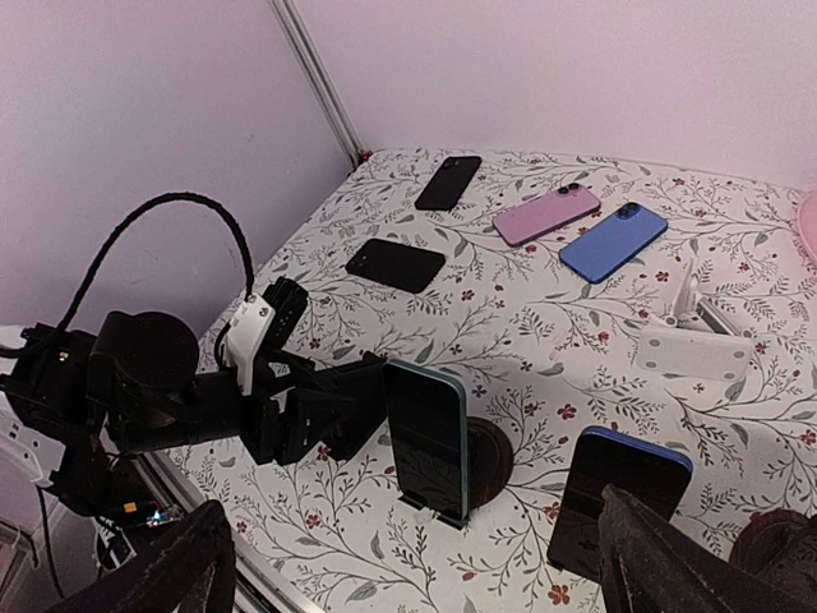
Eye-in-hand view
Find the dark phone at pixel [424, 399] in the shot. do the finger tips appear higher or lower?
Lower

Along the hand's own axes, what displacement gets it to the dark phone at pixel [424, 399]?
10 mm to the right, 104 mm down and 186 mm forward

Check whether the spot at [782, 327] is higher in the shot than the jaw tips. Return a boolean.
True

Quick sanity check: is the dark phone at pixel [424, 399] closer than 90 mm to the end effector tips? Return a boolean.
False

